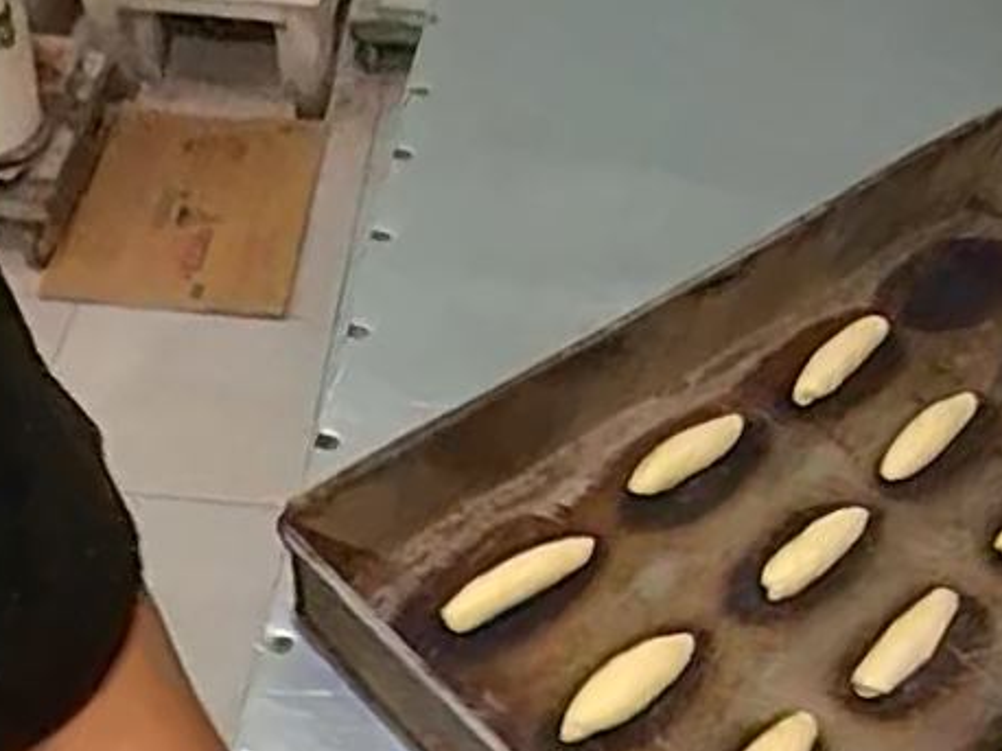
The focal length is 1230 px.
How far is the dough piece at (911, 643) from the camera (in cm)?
50.5
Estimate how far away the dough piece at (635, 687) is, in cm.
48.5
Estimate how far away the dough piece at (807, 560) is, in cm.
53.5
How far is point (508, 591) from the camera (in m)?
0.507
